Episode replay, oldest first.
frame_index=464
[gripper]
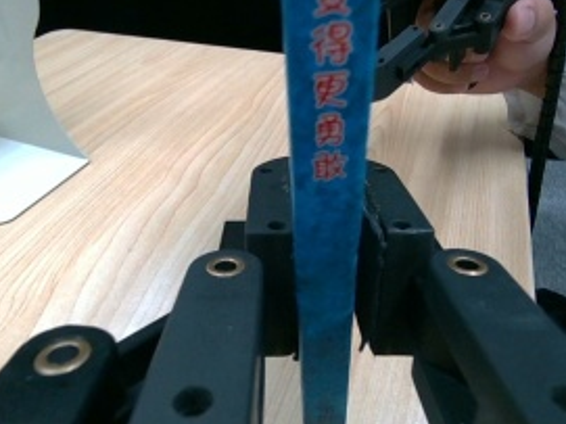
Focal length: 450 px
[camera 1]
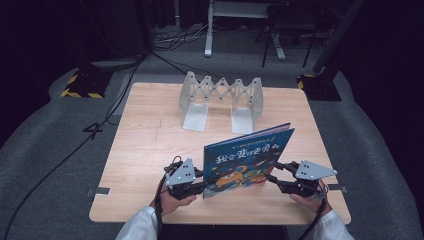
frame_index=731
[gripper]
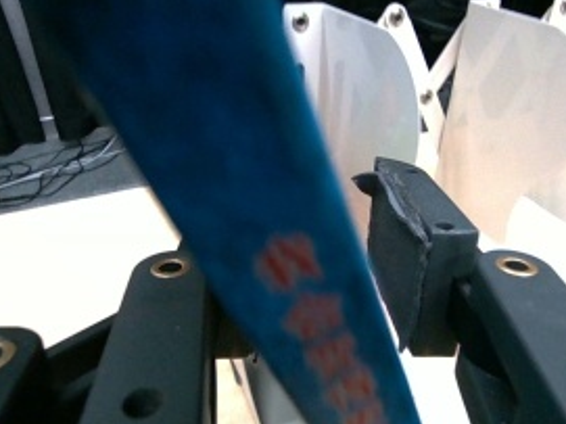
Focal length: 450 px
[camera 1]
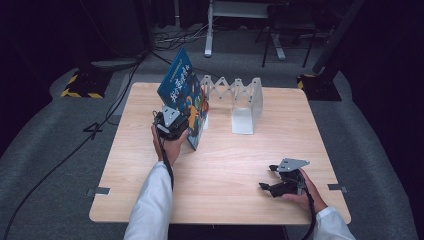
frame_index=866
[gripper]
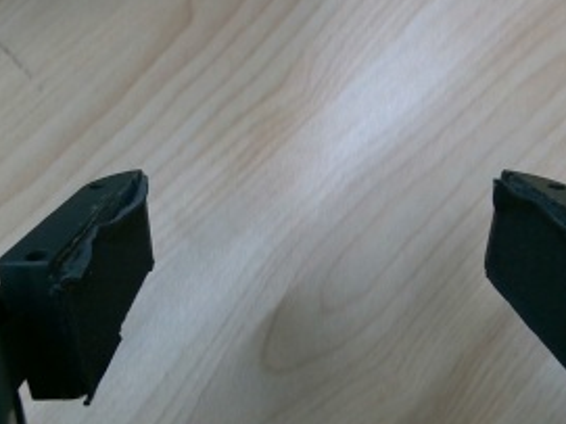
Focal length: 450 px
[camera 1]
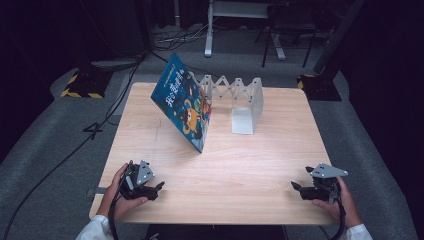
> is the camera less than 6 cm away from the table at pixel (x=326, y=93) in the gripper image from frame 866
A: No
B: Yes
A
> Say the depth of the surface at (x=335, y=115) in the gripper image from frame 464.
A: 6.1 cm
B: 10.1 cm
A
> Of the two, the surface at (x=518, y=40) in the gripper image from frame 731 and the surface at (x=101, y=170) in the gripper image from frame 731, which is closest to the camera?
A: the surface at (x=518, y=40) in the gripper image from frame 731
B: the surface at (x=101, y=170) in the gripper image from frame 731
A
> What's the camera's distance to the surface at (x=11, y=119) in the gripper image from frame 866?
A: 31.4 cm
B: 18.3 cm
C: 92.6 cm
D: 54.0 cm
B
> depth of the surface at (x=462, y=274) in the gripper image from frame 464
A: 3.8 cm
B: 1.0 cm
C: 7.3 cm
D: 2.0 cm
C
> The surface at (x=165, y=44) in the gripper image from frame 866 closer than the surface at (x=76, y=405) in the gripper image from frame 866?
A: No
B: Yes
A
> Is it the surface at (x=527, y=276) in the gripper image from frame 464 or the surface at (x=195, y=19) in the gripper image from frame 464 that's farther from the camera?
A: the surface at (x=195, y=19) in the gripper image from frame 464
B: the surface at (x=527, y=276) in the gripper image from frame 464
A
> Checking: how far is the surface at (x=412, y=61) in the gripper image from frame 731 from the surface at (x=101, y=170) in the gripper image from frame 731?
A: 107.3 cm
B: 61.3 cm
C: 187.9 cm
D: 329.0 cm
C
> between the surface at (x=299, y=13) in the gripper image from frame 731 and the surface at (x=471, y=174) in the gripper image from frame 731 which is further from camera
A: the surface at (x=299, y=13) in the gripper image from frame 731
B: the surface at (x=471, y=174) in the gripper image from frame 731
B
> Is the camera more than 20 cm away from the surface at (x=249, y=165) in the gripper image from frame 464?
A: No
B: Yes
B
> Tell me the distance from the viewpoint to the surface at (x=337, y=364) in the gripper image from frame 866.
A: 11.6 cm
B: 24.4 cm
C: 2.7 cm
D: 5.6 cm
A
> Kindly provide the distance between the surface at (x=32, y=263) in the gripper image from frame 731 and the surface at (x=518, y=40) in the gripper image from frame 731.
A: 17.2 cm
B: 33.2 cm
B
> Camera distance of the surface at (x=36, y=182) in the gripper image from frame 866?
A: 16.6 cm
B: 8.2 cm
A
